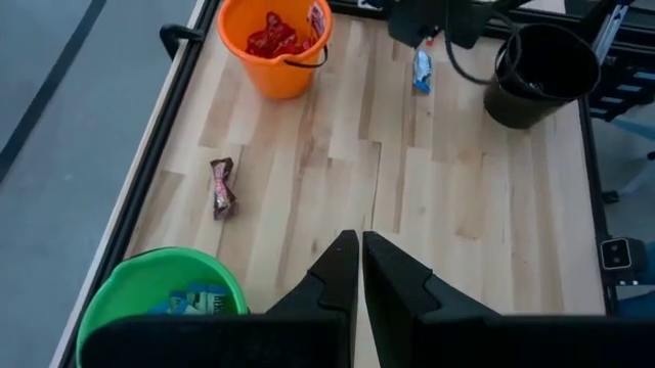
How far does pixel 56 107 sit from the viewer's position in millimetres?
1503

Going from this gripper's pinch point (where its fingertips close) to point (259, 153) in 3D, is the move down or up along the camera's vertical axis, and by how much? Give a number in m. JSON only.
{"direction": "up", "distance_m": 0.074}

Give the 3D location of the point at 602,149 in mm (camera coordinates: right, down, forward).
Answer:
(1268, -174, 1529)

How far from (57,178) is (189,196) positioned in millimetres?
1265

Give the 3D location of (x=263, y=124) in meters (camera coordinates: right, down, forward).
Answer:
(-0.116, -0.109, 0.573)

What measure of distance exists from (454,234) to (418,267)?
18.83 inches

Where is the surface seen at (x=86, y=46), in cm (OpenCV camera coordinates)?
(-121.5, -70.1, 163.1)

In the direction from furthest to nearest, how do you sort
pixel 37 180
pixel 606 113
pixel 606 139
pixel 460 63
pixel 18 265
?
pixel 606 139, pixel 37 180, pixel 18 265, pixel 606 113, pixel 460 63

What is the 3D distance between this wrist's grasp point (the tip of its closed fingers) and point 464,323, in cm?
6.7

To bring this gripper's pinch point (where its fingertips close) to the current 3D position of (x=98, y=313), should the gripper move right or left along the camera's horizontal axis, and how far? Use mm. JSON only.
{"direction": "left", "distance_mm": 254}

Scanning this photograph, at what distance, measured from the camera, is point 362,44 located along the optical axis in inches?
25.36

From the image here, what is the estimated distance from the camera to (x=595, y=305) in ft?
1.611

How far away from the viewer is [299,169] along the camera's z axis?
0.547 meters

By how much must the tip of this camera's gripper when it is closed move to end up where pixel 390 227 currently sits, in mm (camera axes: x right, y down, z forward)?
(84, 44, 411)

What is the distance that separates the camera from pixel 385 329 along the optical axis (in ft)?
0.258

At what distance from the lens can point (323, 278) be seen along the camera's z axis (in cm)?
7.2

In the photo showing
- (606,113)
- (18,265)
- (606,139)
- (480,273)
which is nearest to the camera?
(480,273)

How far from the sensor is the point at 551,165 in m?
0.570

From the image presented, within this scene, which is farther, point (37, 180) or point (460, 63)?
point (37, 180)

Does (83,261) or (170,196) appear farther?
(83,261)

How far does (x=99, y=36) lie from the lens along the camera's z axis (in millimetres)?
1658

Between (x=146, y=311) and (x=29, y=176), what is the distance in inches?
56.59

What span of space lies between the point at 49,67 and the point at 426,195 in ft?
6.314

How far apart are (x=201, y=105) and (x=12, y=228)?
4.273 feet

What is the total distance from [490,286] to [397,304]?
0.499 meters

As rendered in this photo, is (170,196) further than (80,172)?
No

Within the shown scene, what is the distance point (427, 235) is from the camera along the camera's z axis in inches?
20.39
